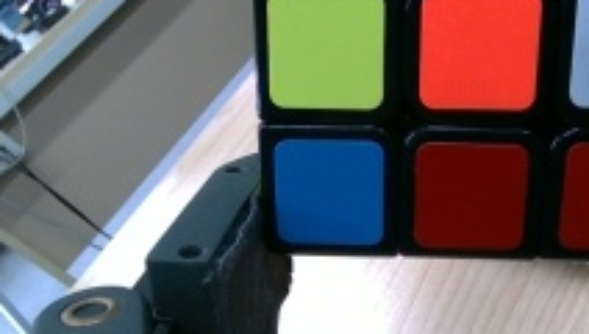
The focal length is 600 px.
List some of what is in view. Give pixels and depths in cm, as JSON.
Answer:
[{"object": "cube", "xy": [476, 48], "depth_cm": 7.6}]

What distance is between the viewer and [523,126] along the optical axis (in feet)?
0.256

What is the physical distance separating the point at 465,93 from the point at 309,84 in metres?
0.021

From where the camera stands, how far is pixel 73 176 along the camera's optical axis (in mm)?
1602

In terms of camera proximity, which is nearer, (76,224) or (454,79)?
(454,79)

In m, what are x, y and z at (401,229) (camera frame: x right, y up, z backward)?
(0.016, -0.009, -0.086)

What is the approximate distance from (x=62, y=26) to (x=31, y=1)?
43.2cm

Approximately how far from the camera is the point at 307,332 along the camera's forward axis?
0.892ft

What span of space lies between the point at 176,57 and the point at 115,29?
0.170 metres

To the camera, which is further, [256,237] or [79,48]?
[79,48]

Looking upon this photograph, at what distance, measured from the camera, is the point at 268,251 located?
9.2 cm

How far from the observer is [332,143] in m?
0.085

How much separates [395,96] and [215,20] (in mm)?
1792

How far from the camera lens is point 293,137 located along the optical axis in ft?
0.282

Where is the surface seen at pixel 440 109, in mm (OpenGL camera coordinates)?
(20, 8, -80)

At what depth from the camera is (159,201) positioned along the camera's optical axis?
0.514 m

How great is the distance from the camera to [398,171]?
0.275 feet

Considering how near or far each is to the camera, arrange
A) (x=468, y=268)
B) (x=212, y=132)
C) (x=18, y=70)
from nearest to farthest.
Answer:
(x=468, y=268)
(x=212, y=132)
(x=18, y=70)
